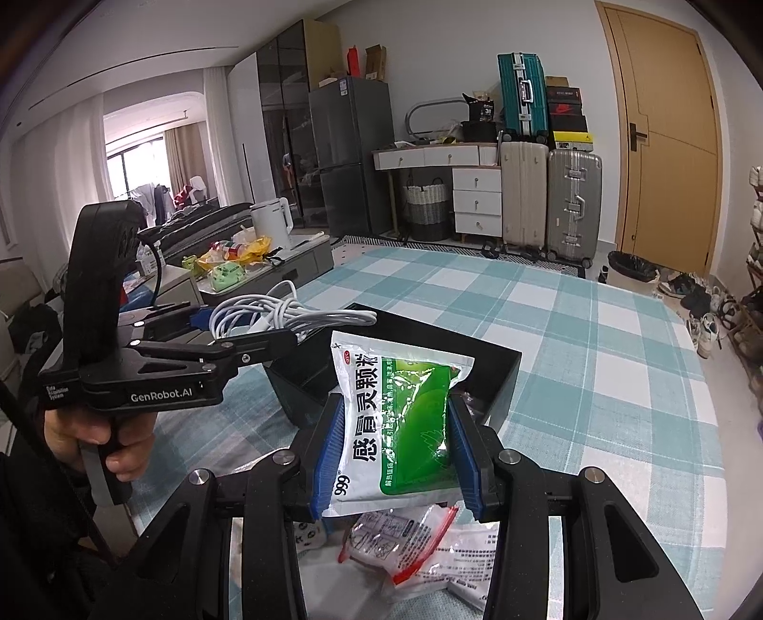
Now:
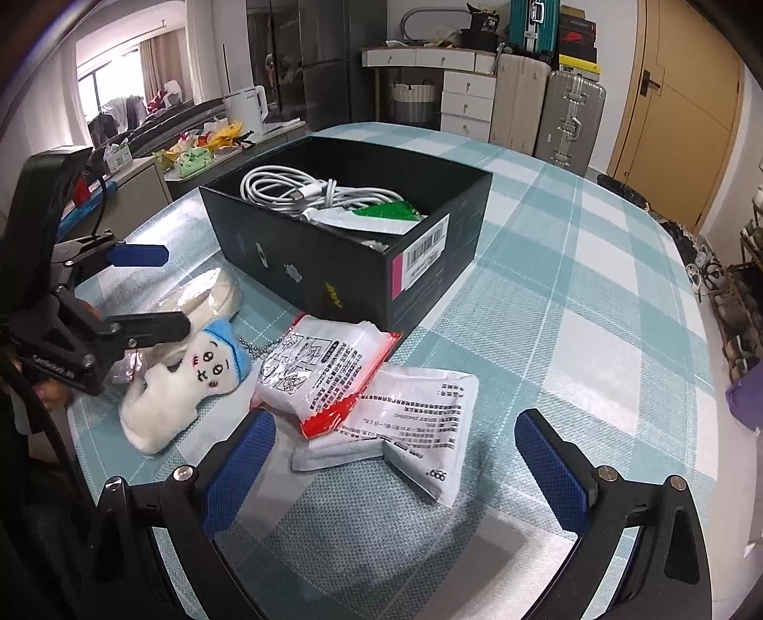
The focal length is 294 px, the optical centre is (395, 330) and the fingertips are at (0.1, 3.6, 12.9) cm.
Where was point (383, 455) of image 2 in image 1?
[446, 587]
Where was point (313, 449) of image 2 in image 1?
[397, 589]
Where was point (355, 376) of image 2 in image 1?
[427, 542]
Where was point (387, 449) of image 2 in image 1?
[451, 585]
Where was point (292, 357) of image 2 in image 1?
[376, 530]
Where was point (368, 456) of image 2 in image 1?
[436, 589]
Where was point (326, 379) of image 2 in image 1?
[408, 548]
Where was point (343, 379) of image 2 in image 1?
[419, 546]
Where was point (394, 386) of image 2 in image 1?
[453, 539]
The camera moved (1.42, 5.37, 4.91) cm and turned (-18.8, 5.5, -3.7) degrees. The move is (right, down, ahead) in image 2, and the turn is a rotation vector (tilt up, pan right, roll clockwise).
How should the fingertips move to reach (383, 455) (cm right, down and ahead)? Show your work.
Match in image 1: (446, 587)
Lens distortion: too large to triangulate
Estimated depth: about 12.3 cm
Right of the camera: about -0.6 cm
Down from the camera: about 5.6 cm
Offset = (right, down, depth) - fingertips = (-0.6, 5.6, 12.3) - (0.1, 3.6, 12.9) = (-0.7, 2.0, -0.6) cm
Between the fingers? maybe
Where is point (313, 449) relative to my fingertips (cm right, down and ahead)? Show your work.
Match in image 1: (397, 589)
Lens distortion: too large to triangulate
Estimated depth: about 11.1 cm
Right of the camera: about -3.4 cm
Down from the camera: about 4.9 cm
Offset = (right, down, depth) - fingertips = (-3.4, 4.9, 11.1) - (0.1, 3.6, 12.9) = (-3.5, 1.3, -1.8) cm
Between the fingers? maybe
